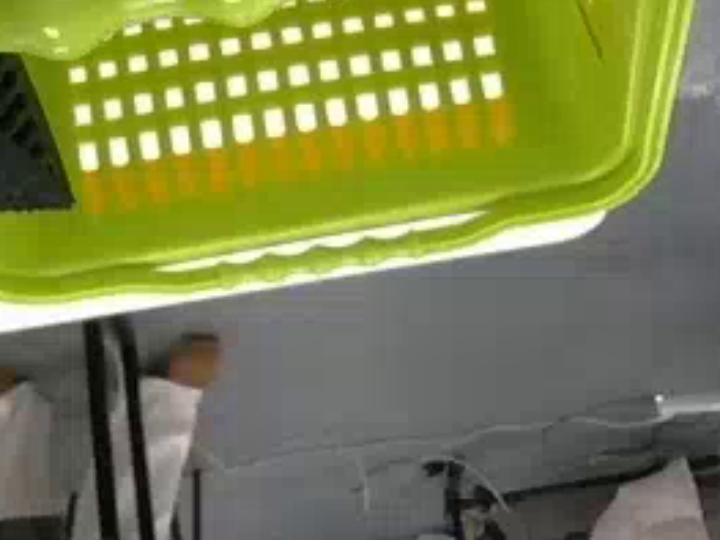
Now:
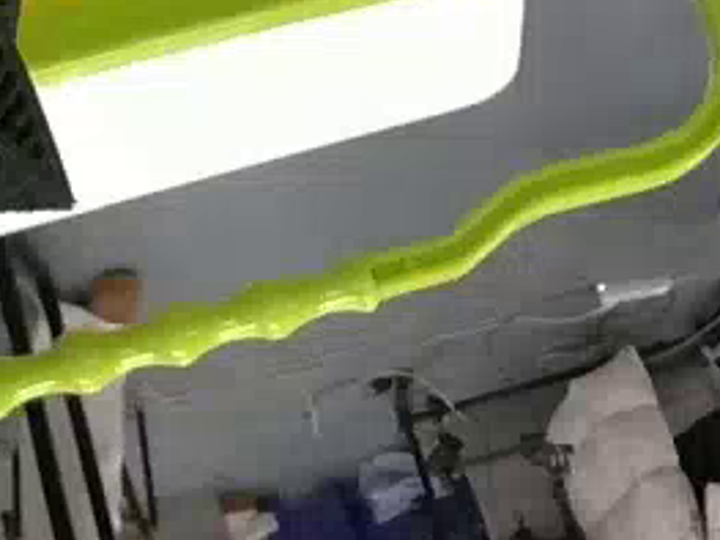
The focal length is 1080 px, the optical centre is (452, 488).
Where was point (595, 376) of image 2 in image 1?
[644, 483]
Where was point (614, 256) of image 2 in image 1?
[676, 373]
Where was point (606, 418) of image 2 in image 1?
[650, 526]
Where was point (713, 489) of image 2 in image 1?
out of view
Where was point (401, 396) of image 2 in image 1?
[451, 481]
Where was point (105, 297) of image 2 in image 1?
[183, 362]
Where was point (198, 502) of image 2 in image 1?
out of view
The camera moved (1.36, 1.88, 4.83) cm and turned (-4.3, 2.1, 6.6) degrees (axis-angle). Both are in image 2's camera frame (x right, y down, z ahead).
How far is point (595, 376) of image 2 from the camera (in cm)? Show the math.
Match in image 1: (644, 483)
Lens distortion: small
With the camera's turn undone = (644, 483) rotated by (4.3, -2.1, -6.6) degrees = (598, 382)
Disparity in y = 382 − 376 = 6 px, too small to triangulate
Estimated depth ≈ 340.3 cm
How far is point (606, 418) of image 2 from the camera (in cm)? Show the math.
Match in image 1: (650, 526)
Lens distortion: small
With the camera's turn undone = (650, 526) rotated by (4.3, -2.1, -6.6) degrees = (608, 424)
Disparity in y = 424 − 418 = 6 px, too small to triangulate
Estimated depth ≈ 334.3 cm
